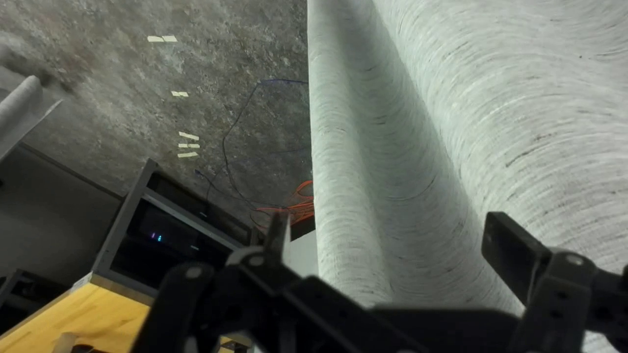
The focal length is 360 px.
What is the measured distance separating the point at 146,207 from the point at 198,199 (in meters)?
0.378

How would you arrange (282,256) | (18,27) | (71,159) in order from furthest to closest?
(71,159) → (18,27) → (282,256)

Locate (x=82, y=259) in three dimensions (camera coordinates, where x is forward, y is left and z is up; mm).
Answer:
(2504, 1620, -572)

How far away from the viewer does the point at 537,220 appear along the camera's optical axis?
18.2cm

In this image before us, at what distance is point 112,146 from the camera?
2023 millimetres

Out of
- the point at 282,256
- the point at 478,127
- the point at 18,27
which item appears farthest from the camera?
the point at 18,27

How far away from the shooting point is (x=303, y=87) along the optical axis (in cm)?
176.7

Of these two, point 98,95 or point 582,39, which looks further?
point 98,95

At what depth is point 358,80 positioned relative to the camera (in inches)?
23.07

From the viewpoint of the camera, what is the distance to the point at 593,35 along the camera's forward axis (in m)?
0.303

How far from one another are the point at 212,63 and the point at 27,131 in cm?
95.6

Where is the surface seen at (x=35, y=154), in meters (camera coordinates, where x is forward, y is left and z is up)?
(2.039, 1.583, 0.129)

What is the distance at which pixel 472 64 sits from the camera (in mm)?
269

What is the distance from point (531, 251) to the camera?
0.126 m

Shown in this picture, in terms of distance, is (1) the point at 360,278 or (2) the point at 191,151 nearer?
(1) the point at 360,278

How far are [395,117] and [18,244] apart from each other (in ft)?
9.240

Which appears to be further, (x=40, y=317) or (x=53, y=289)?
(x=53, y=289)

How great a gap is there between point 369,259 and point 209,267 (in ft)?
0.596

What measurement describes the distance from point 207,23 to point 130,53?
403 millimetres

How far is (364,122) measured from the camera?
0.519 meters

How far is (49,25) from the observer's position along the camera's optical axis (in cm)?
156.4

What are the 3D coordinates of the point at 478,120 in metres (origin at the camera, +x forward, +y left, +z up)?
(0.240, -0.109, 0.038)

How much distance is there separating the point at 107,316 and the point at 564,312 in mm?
2066
